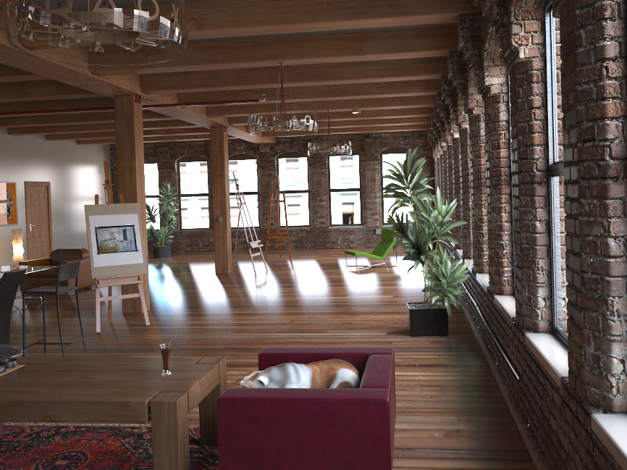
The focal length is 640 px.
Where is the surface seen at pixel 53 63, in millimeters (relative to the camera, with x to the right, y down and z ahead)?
(-2763, -1823, 6808)

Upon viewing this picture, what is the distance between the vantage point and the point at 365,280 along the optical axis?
11.7 meters

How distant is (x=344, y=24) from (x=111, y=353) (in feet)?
13.5

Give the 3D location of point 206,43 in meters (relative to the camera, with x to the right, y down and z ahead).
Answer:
(-1.22, -2.20, 7.29)

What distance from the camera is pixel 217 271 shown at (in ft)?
44.5

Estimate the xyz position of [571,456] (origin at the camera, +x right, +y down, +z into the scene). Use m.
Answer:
(1.18, 1.01, 2.94)

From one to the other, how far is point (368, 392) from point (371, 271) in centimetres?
978

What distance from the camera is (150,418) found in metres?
3.41

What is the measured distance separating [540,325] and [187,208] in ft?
51.4

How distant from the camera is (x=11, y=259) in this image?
14148 mm

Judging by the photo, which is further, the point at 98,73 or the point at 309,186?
the point at 309,186

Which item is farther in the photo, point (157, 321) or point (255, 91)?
point (255, 91)

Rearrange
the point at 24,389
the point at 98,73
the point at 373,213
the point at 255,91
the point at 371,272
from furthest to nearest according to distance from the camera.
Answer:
the point at 373,213, the point at 371,272, the point at 255,91, the point at 98,73, the point at 24,389

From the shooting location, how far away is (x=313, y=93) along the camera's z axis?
10075 millimetres

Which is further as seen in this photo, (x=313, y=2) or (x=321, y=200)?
(x=321, y=200)

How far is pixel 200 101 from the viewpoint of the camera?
10351 mm

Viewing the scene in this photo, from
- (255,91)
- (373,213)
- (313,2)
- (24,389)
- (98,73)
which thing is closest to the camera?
(24,389)

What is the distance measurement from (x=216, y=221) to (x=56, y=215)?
16.3 feet

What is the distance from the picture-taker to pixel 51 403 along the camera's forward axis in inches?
137

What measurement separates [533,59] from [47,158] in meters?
14.1

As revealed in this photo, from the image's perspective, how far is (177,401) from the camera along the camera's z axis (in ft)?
11.1

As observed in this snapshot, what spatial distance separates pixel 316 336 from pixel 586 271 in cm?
489

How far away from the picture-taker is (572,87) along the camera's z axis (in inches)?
105
